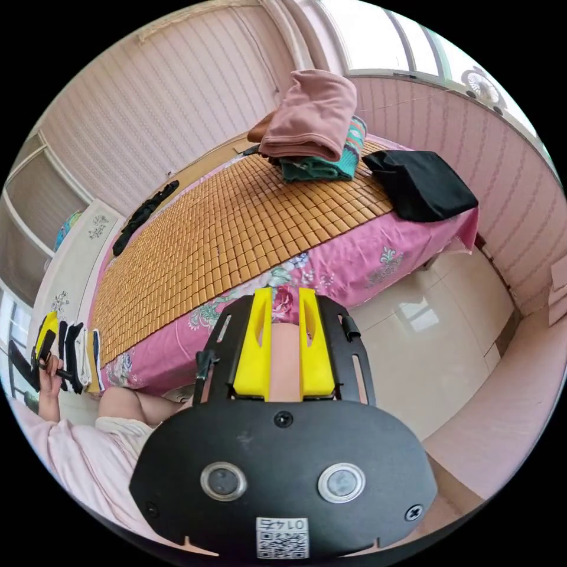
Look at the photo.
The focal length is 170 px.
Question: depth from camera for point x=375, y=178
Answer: about 36.9cm

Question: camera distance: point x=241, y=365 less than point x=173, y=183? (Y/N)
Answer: Y

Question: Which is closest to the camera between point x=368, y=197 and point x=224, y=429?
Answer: point x=224, y=429

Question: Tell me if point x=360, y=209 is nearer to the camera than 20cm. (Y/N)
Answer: N

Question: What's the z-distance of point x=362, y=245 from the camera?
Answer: about 30.3cm

